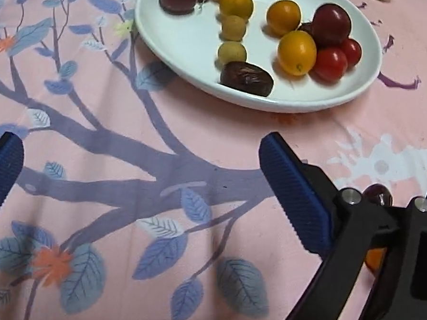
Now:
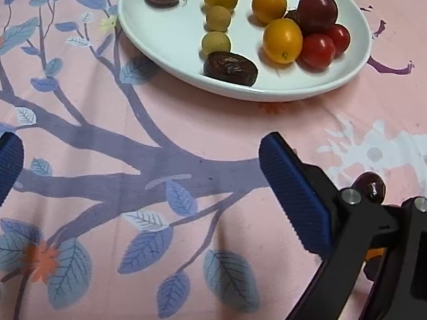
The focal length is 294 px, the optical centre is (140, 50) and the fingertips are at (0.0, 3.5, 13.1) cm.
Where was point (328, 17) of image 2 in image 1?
[342, 31]
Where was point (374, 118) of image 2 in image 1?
[382, 131]
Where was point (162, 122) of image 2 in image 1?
[178, 130]
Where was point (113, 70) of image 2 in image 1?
[129, 75]
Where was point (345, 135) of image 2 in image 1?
[354, 148]
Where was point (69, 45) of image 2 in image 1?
[84, 48]
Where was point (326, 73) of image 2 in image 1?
[338, 86]
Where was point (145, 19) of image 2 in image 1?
[161, 25]
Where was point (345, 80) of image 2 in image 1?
[356, 94]
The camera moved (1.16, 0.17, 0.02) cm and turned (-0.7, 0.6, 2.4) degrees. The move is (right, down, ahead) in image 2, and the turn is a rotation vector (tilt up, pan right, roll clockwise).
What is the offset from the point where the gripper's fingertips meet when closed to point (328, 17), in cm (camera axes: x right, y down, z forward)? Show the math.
Match in image 1: (342, 31)
Lens distortion: too large to triangulate
Depth: about 20.9 cm
Right of the camera: about 15.8 cm
Down from the camera: about -2.8 cm
Offset = (right, down, depth) - fingertips = (15.8, -2.8, 20.9) - (0.0, 3.5, 13.1) = (15.8, -6.3, 7.8) cm
Would the fingertips close on that exact spot? no
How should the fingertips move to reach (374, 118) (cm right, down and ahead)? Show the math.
Match in image 1: (382, 131)
Lens distortion: too large to triangulate
Depth: about 18.6 cm
Right of the camera: about 19.9 cm
Down from the camera: about 5.8 cm
Offset = (right, down, depth) - fingertips = (19.9, 5.8, 18.6) - (0.0, 3.5, 13.1) = (19.9, 2.3, 5.5) cm
Would the fingertips close on that exact spot? no
